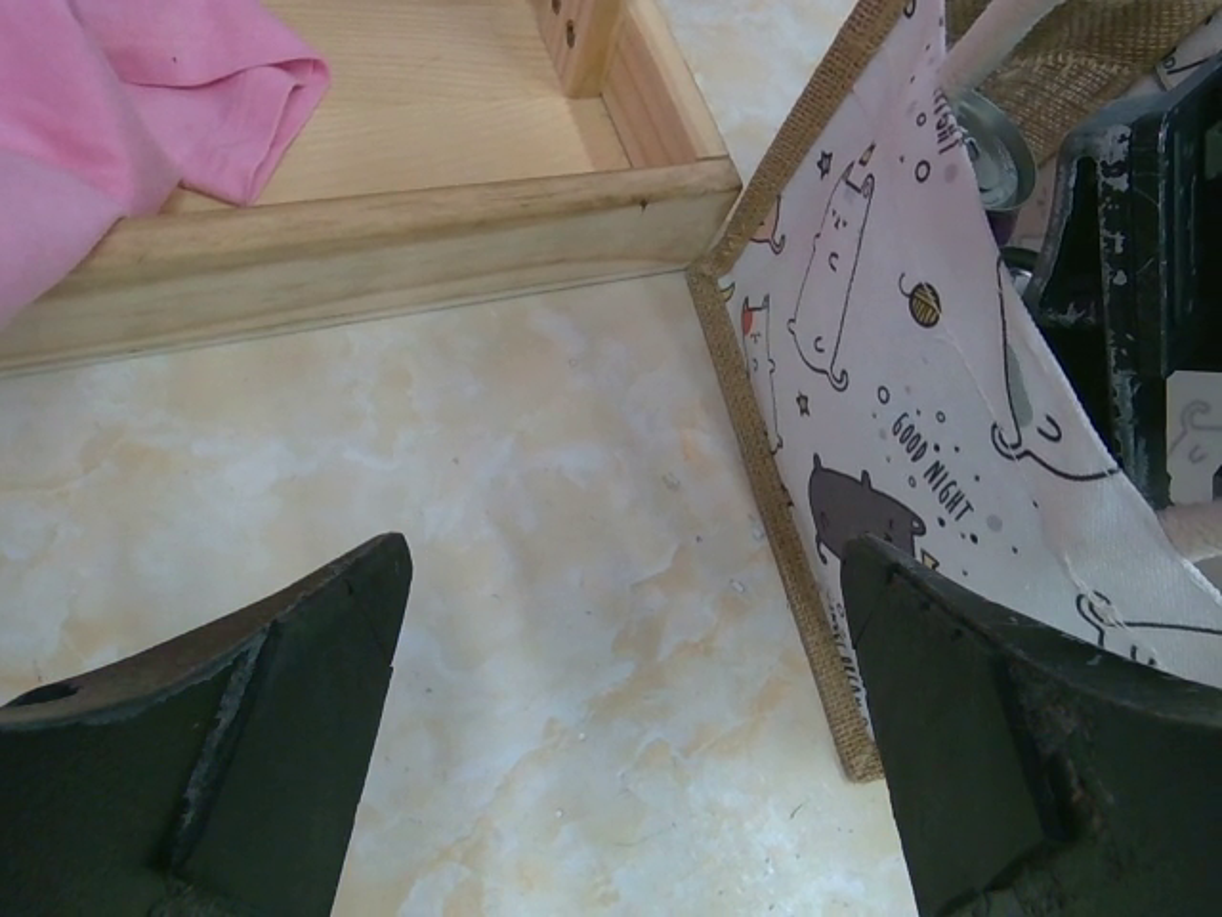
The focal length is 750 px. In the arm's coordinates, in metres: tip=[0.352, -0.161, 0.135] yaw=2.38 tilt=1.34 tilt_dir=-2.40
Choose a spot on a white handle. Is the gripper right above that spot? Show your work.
White handle: pixel (969, 71)
Spot straight below the gripper: (539, 665)
Offset right in the image: about 0.082 m
Offset up in the image: about 0.127 m
Image right, in the arm's axes = (cos(yaw), sin(yaw)) = (cos(2.38), sin(2.38)) = (-0.724, 0.690)
Image up, in the arm's axes = (-sin(yaw), cos(yaw)) = (-0.690, -0.724)
Move = offset right * image right + offset up * image up = 0.082 * (-0.724, 0.690) + 0.127 * (-0.690, -0.724) = (-0.147, -0.035) m
Target = tip + move = (0.352, -0.161) + (-0.147, -0.035) = (0.205, -0.196) m
Length of the move = sqrt((-0.147)^2 + (-0.035)^2) = 0.151 m
Lined up (within 0.02 m)? 0.151 >= 0.02, so no
